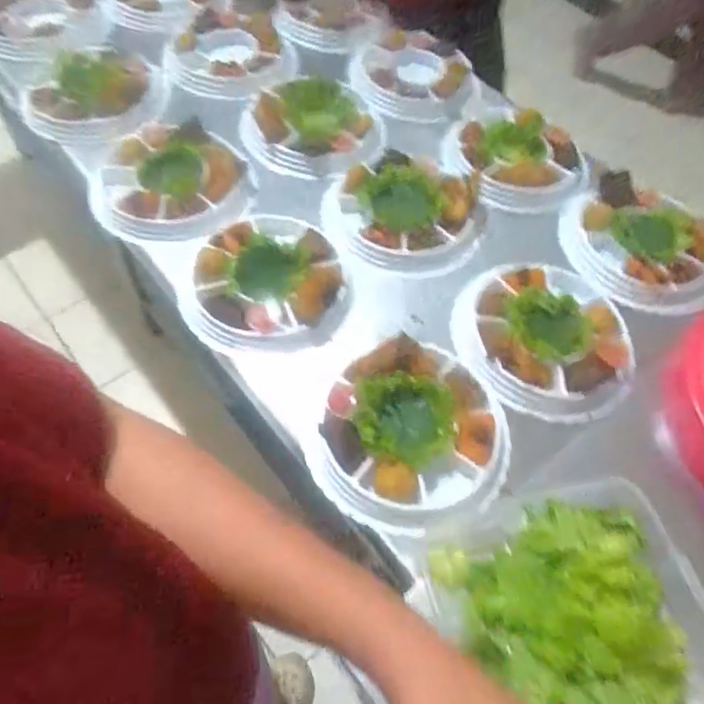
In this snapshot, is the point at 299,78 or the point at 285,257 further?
the point at 299,78

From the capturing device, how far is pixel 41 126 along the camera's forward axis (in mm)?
861

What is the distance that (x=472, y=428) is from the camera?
60.7cm

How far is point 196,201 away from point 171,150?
10.8 cm

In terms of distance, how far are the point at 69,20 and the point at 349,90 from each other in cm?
55.1

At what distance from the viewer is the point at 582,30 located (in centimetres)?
240.1

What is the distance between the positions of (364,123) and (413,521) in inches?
26.53

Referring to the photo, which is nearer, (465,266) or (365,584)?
(365,584)

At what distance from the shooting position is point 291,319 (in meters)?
0.671

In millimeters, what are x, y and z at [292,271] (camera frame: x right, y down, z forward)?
(-76, -103, 702)

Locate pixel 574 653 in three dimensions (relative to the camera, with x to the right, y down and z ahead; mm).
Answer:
(167, 226, 414)

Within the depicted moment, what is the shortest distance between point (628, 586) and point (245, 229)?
0.585m

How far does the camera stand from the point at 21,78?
96.9cm

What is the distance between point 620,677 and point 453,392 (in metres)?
0.302

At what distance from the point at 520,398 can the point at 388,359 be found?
0.541ft

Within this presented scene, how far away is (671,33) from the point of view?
2.306 metres

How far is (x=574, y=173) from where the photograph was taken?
0.831m

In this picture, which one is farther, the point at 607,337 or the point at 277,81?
the point at 277,81

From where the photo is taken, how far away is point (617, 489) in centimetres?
52.7

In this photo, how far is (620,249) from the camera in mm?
765

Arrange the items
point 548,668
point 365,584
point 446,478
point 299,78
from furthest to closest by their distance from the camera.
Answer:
point 299,78 > point 446,478 > point 548,668 > point 365,584

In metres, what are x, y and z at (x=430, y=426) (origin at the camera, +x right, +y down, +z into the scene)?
(0.088, 0.083, 0.614)

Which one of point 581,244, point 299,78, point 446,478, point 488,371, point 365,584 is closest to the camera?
point 365,584
